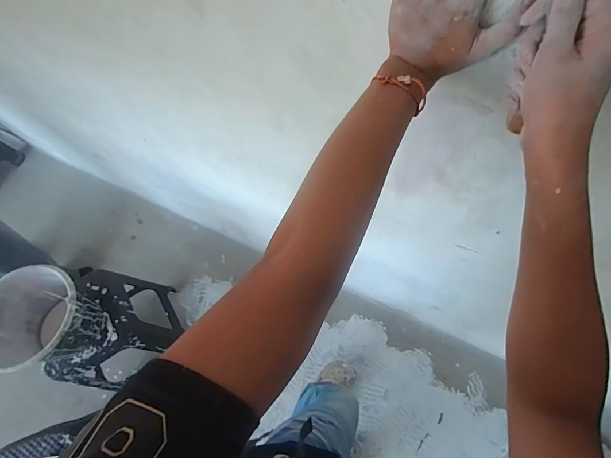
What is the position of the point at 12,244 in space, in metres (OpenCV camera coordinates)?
(-1.119, 0.060, 1.417)

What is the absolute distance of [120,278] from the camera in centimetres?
131.9

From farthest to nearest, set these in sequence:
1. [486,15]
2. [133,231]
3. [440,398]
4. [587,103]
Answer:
1. [133,231]
2. [440,398]
3. [486,15]
4. [587,103]

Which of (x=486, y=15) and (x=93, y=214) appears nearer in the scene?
(x=486, y=15)

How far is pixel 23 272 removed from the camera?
101.2cm

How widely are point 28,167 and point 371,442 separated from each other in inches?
86.27

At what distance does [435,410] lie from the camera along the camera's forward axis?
4.135ft

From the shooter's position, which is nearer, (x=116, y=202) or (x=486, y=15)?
(x=486, y=15)

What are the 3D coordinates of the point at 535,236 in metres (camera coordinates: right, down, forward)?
(0.204, 0.007, 0.301)

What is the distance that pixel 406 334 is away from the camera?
1369 millimetres

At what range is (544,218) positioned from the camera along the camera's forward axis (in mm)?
284

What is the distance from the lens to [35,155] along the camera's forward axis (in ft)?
6.649

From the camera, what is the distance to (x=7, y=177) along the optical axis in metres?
1.965

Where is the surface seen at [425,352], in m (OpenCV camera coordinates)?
(0.466, 0.477, 1.336)

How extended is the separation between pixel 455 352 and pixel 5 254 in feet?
5.751

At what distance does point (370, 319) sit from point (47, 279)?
1100 mm

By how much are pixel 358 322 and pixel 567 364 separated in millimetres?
1169

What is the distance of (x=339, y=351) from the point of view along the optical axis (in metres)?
1.391

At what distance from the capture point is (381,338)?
1.387 metres

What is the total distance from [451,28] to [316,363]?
127.7 centimetres

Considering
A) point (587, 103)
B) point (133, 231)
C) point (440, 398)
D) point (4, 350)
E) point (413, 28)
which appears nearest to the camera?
point (587, 103)

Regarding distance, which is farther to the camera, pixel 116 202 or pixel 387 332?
pixel 116 202

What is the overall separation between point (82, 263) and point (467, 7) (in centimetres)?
180.8
